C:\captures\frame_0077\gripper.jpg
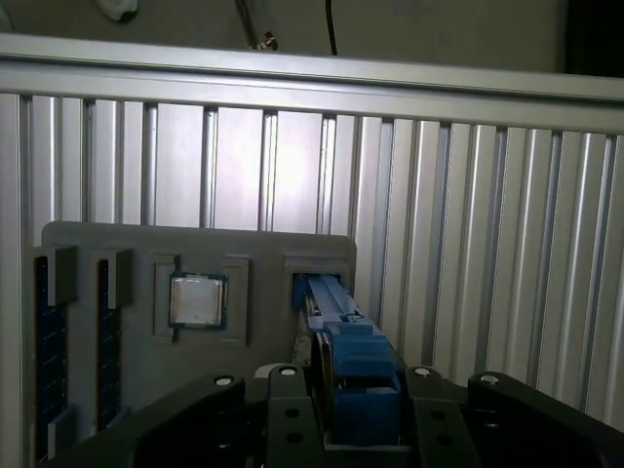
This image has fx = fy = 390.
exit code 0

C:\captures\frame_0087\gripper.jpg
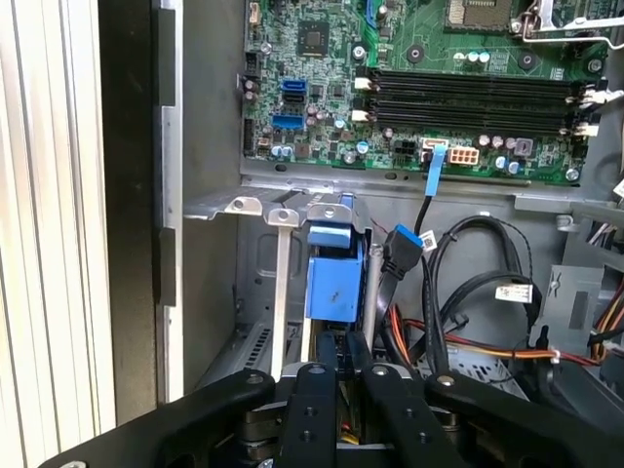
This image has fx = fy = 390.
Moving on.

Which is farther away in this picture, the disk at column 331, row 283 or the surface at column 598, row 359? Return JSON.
{"answer": "surface at column 598, row 359"}
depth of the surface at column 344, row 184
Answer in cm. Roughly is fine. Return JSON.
{"answer_cm": 30}
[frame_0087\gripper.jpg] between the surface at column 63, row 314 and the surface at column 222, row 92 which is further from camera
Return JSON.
{"answer": "surface at column 63, row 314"}
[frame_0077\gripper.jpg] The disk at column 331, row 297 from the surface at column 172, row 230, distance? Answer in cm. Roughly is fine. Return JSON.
{"answer_cm": 12}
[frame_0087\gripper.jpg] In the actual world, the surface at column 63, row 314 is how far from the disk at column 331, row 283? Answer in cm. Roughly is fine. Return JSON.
{"answer_cm": 32}
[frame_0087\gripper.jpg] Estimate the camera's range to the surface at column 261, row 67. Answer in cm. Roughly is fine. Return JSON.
{"answer_cm": 28}
